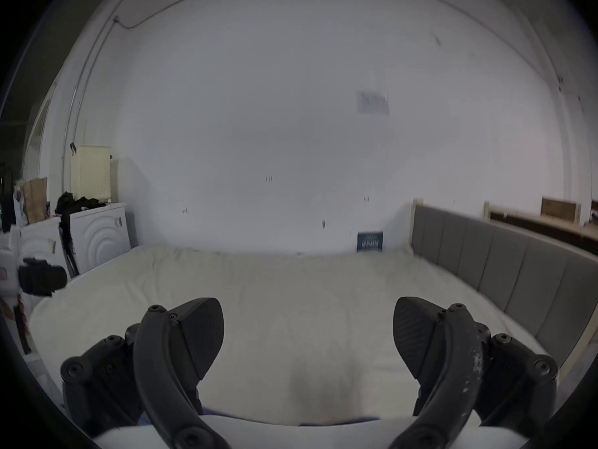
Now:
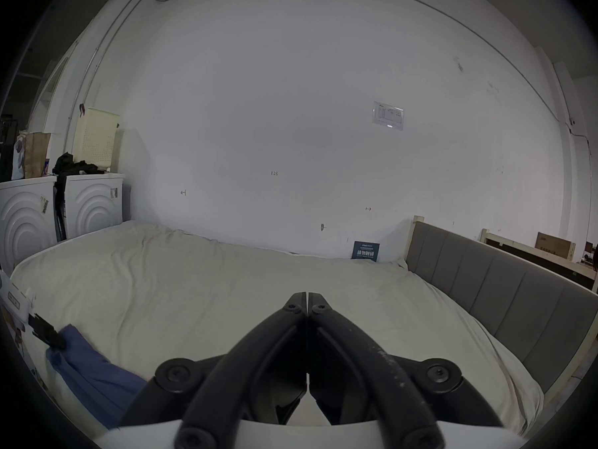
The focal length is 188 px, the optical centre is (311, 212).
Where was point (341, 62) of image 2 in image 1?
[318, 58]
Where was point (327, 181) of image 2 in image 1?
[321, 178]
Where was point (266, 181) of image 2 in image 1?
[262, 187]
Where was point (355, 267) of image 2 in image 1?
[362, 260]
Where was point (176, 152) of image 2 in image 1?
[171, 173]
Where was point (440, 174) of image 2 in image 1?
[434, 154]
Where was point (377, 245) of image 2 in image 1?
[380, 234]
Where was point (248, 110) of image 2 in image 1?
[234, 121]
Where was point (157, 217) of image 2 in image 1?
[164, 238]
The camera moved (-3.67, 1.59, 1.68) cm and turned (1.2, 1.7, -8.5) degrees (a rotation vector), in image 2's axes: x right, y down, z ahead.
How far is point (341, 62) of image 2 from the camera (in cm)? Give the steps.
Same point in image 1: (318, 58)
Lens distortion: too large to triangulate
Estimated depth ≈ 100.6 cm
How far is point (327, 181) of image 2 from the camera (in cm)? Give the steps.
Same point in image 1: (321, 178)
Lens distortion: small
Corrected for the turn = (321, 178) rotated by (-1.2, -1.7, 8.5) degrees = (320, 184)
Parallax in x = 320 - 327 = -7 px, too small to triangulate
Estimated depth ≈ 111.6 cm
